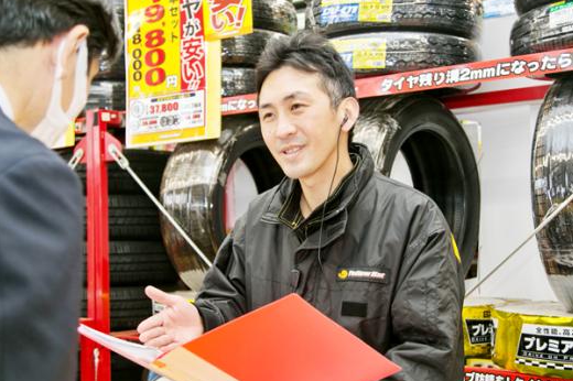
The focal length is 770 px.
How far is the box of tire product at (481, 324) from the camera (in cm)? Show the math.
Opposite edges: (483, 298), (477, 358)
Physical size ≈ 21.2 cm
Apparent size = √((483 - 477)² + (358 - 298)²) = 60 px
Depth = focal length · physical size / apparent size = 770 · 21.2 / 60 = 272.1 cm
